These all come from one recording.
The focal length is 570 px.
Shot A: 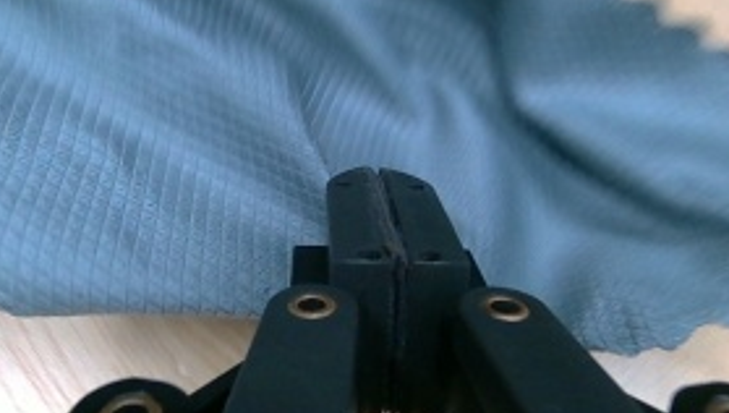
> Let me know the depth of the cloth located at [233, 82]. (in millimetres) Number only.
119
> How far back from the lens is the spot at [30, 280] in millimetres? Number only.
84
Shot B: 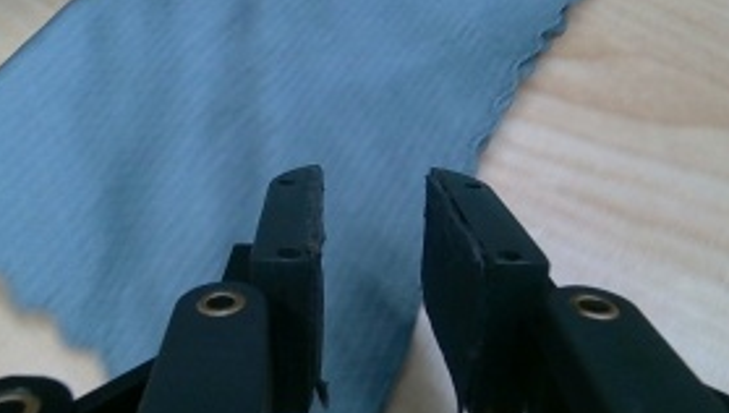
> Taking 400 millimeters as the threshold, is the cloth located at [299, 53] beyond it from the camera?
no
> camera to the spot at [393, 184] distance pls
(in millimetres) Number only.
139
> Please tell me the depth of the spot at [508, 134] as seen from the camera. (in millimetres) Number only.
148
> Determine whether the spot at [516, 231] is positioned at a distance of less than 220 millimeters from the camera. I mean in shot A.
yes
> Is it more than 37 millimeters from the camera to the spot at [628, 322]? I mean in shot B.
yes
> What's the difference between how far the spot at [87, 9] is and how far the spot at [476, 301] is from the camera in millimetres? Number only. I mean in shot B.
90
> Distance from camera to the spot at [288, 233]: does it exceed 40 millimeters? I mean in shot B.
yes
